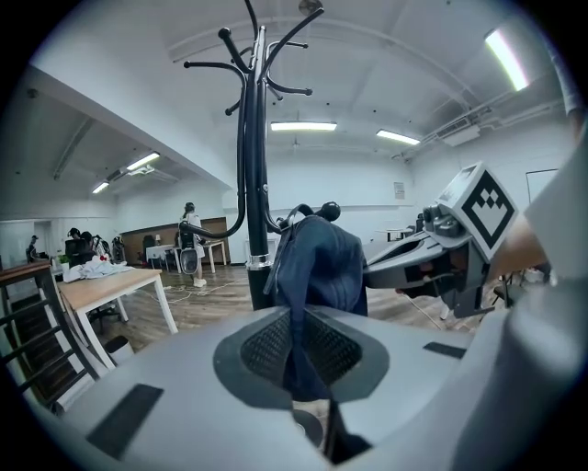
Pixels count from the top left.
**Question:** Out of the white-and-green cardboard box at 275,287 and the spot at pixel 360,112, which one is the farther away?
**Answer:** Can't see any white-and-green cardboard box.

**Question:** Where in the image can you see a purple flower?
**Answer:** Not in the image.

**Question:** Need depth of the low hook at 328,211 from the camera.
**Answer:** 0.14 metres.

